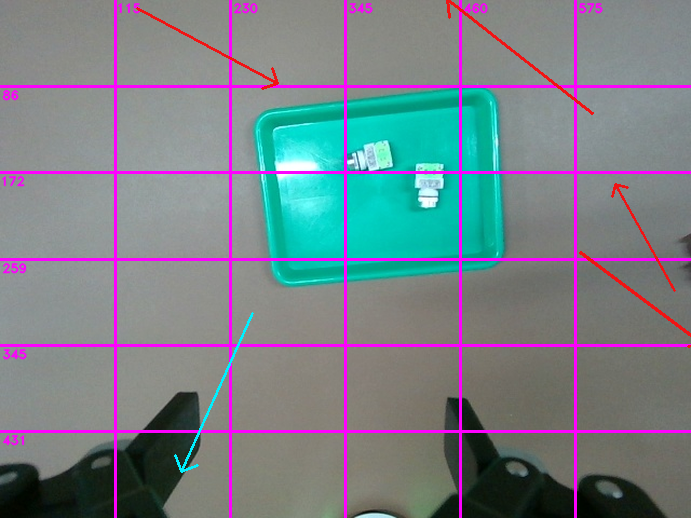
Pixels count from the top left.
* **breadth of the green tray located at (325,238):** 33.6 cm
